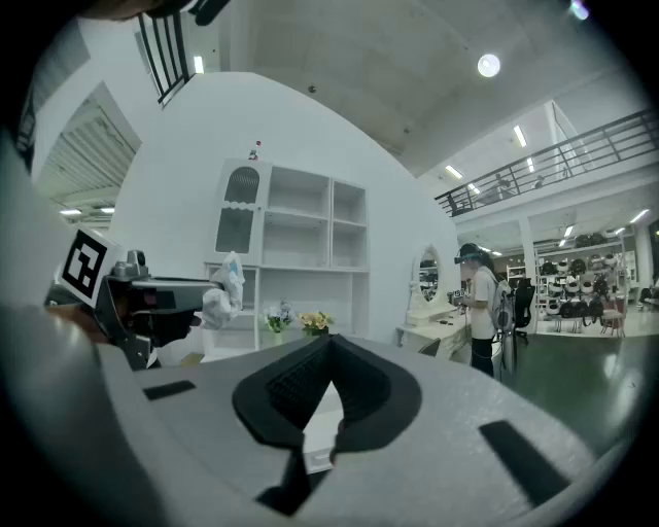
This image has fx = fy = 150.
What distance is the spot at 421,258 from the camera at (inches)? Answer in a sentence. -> The spot at 421,258 lies at roughly 60.6 inches from the camera.
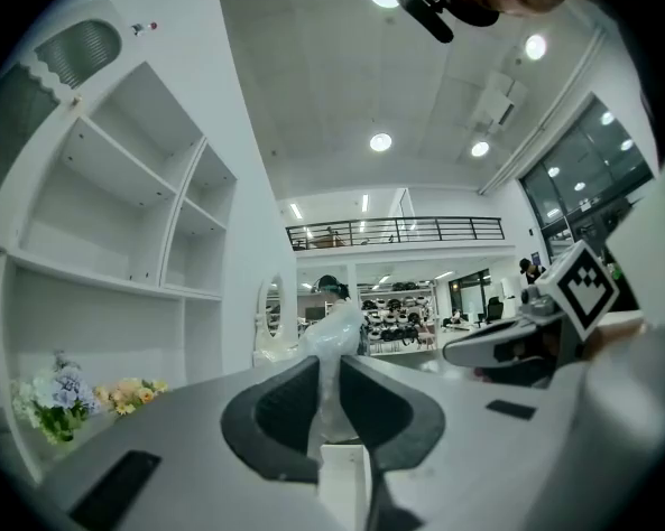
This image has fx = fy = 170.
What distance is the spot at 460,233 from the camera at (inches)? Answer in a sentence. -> The spot at 460,233 lies at roughly 169.3 inches from the camera.
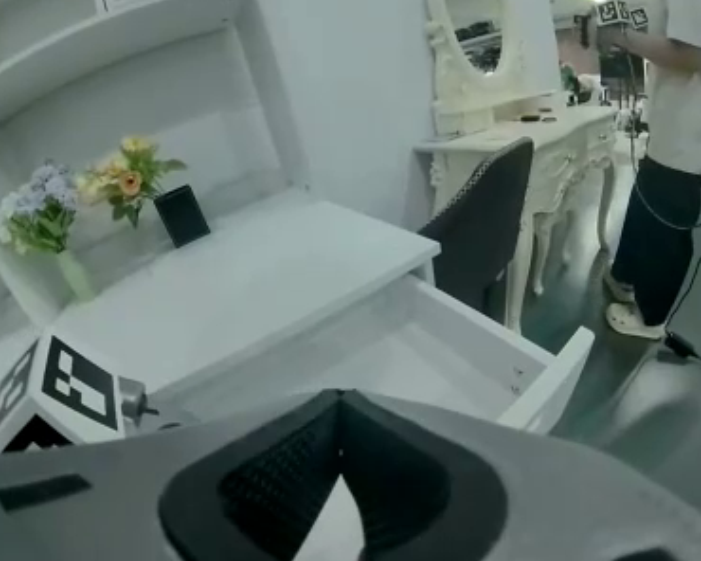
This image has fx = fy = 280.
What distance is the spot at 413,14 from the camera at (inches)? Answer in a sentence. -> The spot at 413,14 lies at roughly 30.7 inches from the camera.
